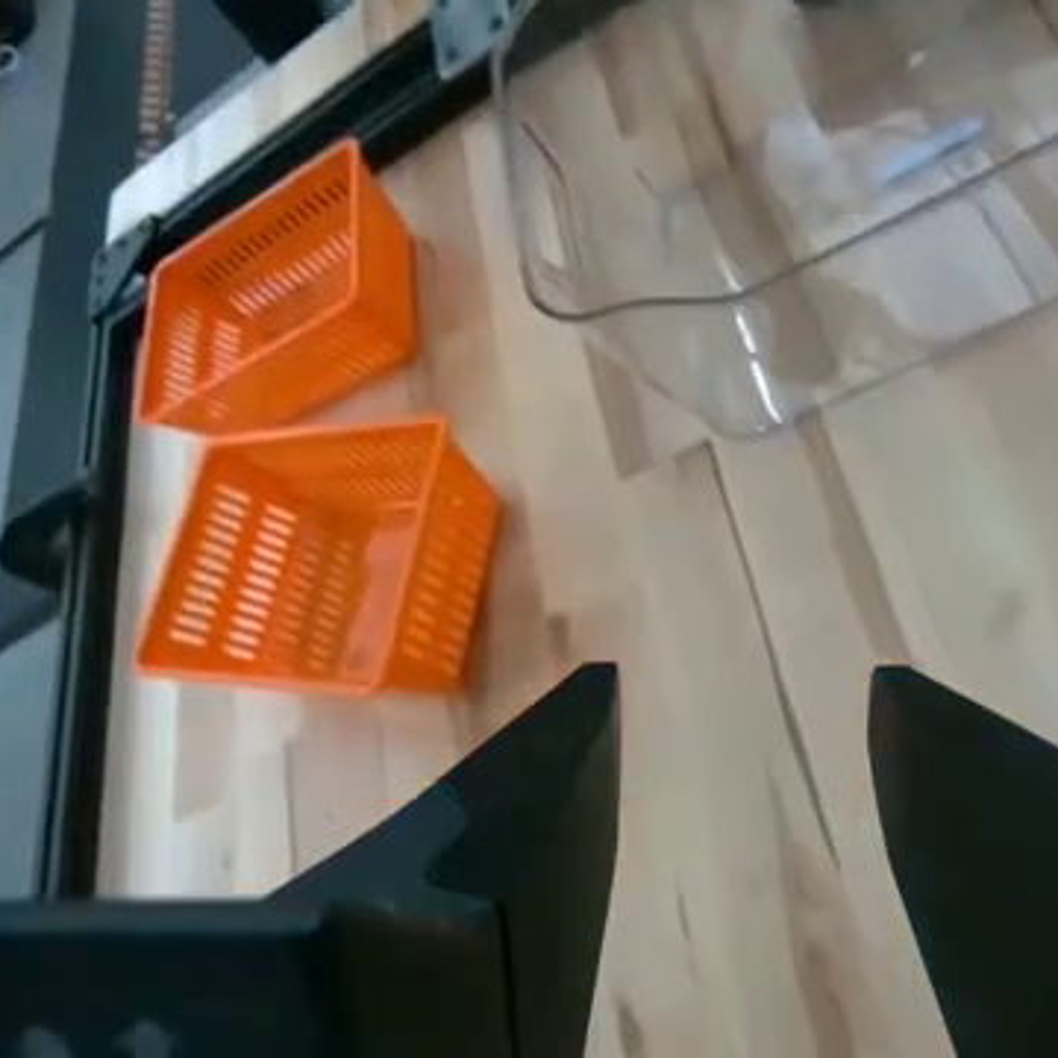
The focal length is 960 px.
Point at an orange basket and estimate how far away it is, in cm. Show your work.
Pixel: (330, 559)
Opposite edges: (307, 688), (335, 431)
Size in the image = √((335 - 307)² + (688 - 431)²) = 259 px
True size ≈ 11.9 cm
Distance = focal length · true size / size in the image = 960 · 11.9 / 259 = 44.1 cm
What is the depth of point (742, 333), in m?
0.387
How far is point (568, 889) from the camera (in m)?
0.074
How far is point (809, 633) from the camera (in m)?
0.329
